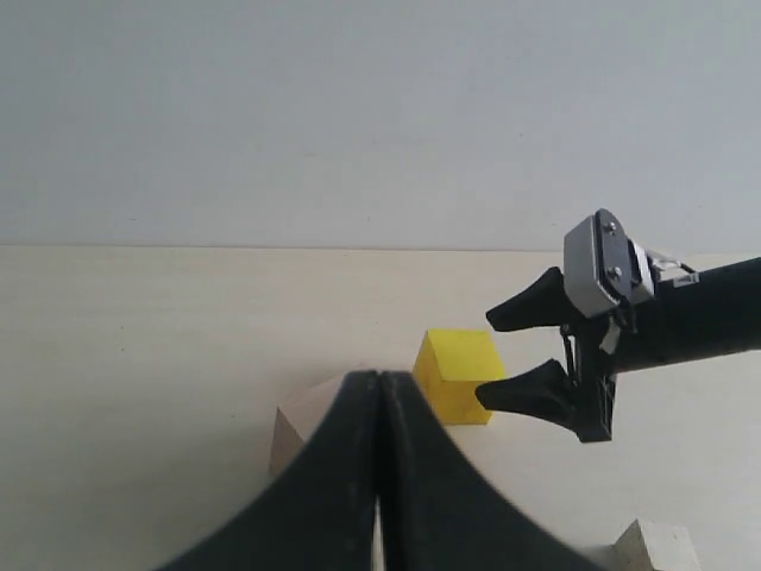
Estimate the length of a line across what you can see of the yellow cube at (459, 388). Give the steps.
Physical size ≈ 8.2 cm
Edges: (459, 330), (459, 424)
Size in pixels = 424 − 330 = 94 px
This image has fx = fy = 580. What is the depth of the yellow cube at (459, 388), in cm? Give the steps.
Distance from the camera = focal length × physical size / size in pixels = 580 × 8.2 / 94 = 50.6 cm
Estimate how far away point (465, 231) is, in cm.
72.9
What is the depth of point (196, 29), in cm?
51.4
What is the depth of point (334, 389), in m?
0.432
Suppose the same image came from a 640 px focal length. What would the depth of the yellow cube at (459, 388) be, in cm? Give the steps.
Distance from the camera = focal length × physical size / size in pixels = 640 × 8.2 / 94 = 55.8 cm
